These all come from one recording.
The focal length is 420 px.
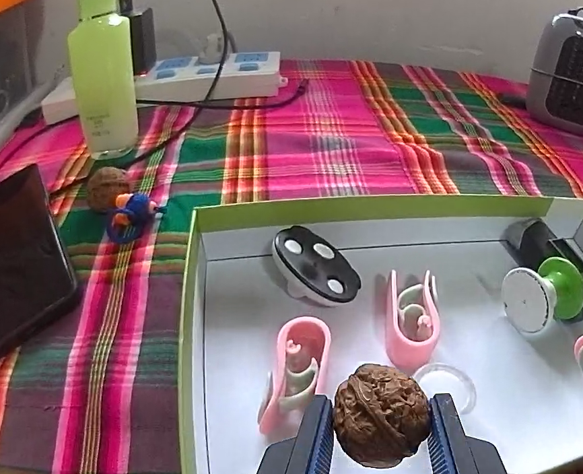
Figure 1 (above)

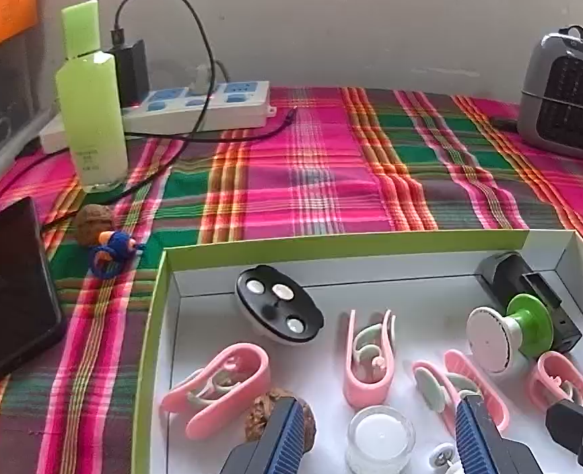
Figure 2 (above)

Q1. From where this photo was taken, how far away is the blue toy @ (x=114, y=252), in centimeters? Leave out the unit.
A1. 23.9

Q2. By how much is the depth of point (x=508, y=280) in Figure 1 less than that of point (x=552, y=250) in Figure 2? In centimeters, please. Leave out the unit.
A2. 3.9

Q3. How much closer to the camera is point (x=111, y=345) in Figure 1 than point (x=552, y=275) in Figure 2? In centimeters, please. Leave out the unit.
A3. 4.9

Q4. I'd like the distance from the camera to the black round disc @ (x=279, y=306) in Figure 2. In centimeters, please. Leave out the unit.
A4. 19.5

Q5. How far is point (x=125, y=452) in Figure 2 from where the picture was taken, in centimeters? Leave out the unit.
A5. 15.7

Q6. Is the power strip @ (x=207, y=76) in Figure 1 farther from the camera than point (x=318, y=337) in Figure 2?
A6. Yes

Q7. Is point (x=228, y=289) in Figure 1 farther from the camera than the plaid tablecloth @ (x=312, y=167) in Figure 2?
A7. No

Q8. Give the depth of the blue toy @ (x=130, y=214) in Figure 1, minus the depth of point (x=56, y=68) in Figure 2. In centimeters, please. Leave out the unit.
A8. -28.6

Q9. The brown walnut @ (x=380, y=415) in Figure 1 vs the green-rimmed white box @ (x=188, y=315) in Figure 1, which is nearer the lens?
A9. brown walnut

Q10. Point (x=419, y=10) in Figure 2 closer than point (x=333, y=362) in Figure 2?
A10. No

